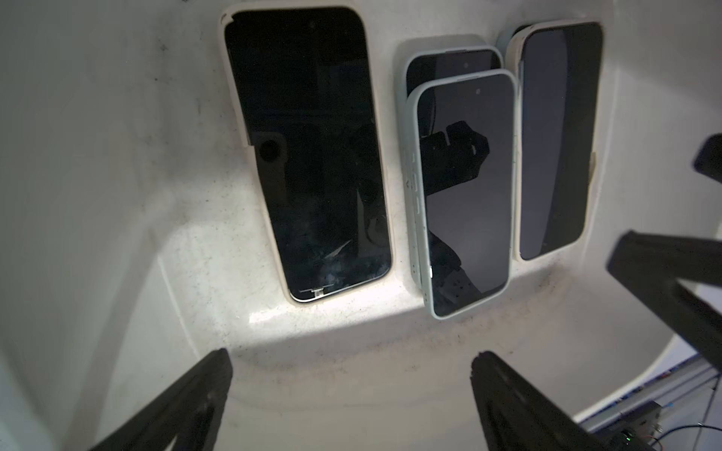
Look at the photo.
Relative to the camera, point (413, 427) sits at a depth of 16.0 cm.
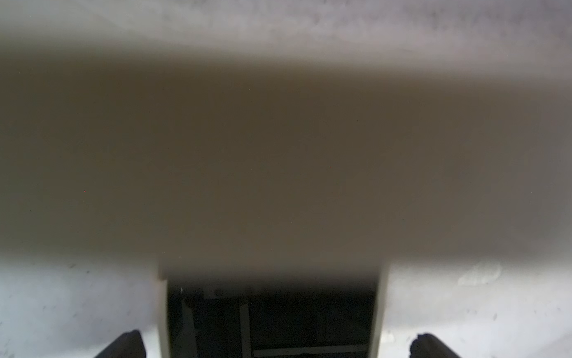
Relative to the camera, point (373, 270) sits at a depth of 10.3 cm.
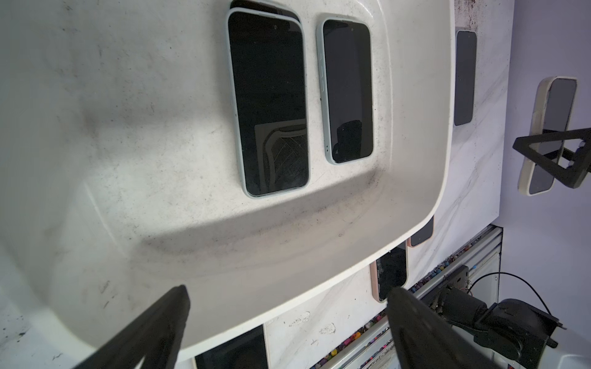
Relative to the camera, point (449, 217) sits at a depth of 43.4 cm.
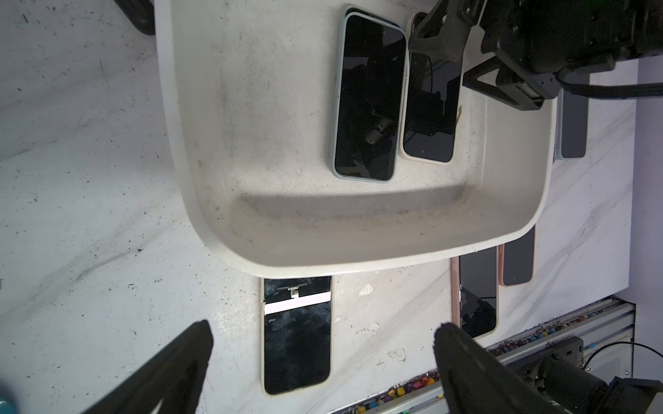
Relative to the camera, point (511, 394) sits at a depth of 6.4 cm.
